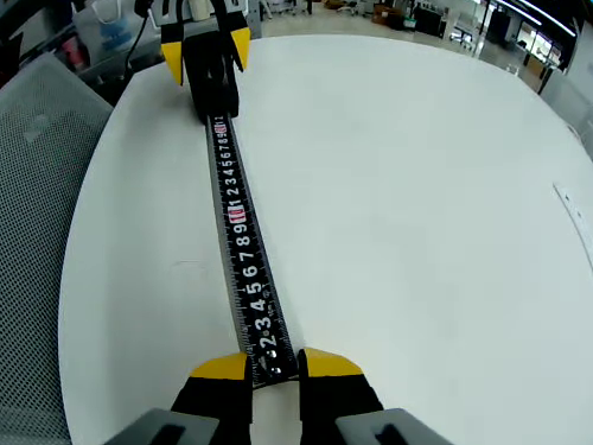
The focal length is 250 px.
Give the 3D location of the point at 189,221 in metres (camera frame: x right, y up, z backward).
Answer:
(-0.076, 0.001, -0.167)

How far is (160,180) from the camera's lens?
7.44 inches

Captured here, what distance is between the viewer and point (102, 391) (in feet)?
0.320

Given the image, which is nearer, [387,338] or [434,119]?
[387,338]

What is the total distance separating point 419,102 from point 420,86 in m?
0.062

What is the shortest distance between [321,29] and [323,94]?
344.0 cm

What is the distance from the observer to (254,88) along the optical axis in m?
0.268

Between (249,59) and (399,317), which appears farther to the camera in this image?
(249,59)

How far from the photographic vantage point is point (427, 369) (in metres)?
0.116

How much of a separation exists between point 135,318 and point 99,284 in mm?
46

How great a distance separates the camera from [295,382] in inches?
4.49

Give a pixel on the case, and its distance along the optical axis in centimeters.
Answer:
(215, 82), 19.4 centimeters

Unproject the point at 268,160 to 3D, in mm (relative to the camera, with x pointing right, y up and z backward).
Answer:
(-22, 50, -199)

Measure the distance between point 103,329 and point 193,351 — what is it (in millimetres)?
72

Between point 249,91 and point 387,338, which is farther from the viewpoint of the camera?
point 249,91

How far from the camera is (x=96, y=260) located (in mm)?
148

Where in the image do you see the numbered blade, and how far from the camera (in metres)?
(242, 237), 0.152 metres

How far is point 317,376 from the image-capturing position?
7.7 centimetres

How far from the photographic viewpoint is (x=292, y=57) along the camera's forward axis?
32.6cm
